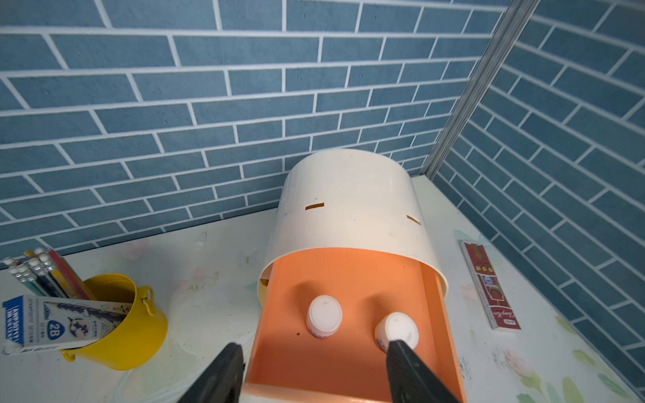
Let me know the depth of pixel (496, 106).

59.7 cm

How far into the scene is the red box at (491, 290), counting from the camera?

49.7 cm

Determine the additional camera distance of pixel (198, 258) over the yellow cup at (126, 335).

18.1 cm

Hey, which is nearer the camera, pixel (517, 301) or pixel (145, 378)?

pixel (145, 378)

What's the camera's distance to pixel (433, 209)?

65.1 cm

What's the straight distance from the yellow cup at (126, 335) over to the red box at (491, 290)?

65.8 cm

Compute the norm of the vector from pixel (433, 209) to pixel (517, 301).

26.2 cm

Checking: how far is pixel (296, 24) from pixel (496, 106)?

52.9 cm

